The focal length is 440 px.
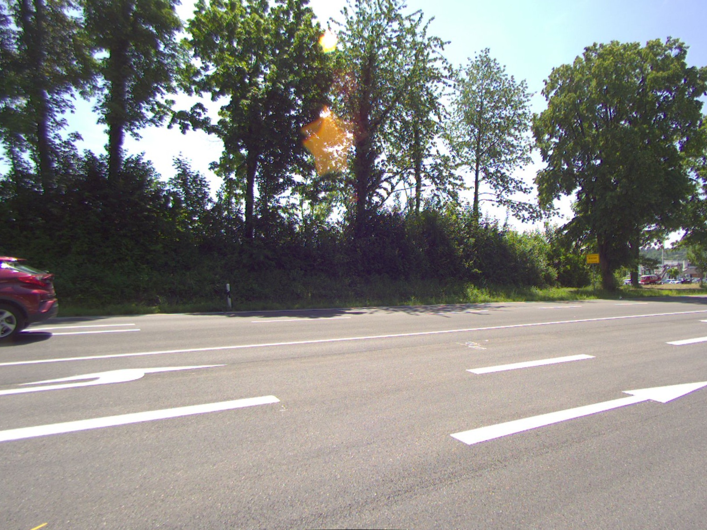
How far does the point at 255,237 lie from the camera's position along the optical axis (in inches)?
804

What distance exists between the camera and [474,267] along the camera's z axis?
89.3 feet

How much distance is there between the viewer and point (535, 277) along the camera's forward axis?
31913 mm

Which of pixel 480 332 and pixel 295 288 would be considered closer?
pixel 480 332

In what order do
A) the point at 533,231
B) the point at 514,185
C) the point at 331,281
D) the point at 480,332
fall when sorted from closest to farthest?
the point at 480,332
the point at 331,281
the point at 514,185
the point at 533,231

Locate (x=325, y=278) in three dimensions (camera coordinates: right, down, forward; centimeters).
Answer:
(-139, 65, 2153)

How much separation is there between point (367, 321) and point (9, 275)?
24.1 ft

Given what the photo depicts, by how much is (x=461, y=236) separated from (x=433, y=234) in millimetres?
3285

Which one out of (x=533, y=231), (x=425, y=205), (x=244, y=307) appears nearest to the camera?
(x=244, y=307)

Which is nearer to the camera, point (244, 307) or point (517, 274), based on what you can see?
point (244, 307)

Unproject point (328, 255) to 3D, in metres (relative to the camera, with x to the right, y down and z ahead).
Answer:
(-1.25, -0.48, 22.43)

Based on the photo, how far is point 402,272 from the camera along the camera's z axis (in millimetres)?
24921

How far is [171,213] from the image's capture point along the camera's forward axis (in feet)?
64.1

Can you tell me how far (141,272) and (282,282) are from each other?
5.89 metres

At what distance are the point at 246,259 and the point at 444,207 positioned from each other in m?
15.5

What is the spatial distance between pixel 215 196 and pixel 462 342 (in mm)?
16805

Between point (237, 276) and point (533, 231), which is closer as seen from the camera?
point (237, 276)

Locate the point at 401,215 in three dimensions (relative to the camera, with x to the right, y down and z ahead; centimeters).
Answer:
(285, -281, 2579)

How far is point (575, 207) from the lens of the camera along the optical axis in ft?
117

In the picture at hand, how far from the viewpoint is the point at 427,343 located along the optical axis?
827 cm

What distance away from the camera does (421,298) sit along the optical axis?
20.8 metres

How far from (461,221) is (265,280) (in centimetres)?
1684

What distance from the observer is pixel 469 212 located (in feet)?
103
